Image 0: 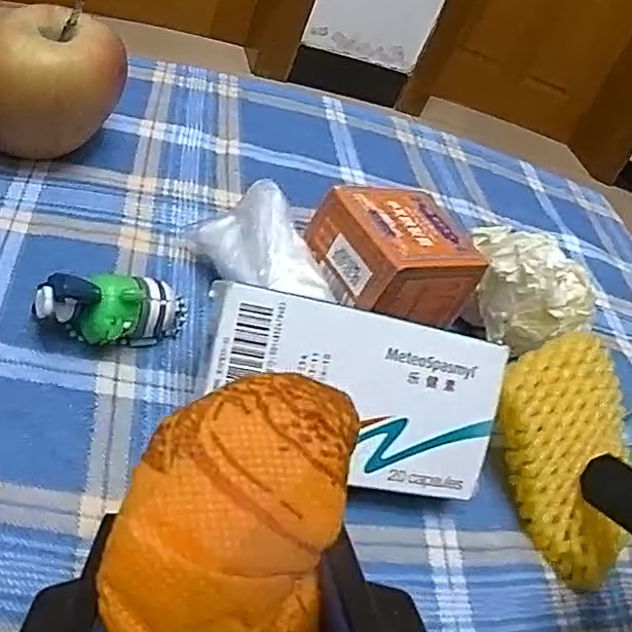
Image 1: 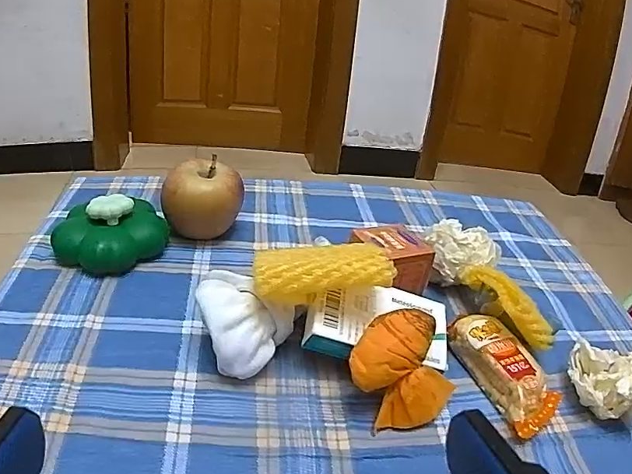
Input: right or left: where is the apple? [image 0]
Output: Left.
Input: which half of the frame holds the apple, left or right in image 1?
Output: Left.
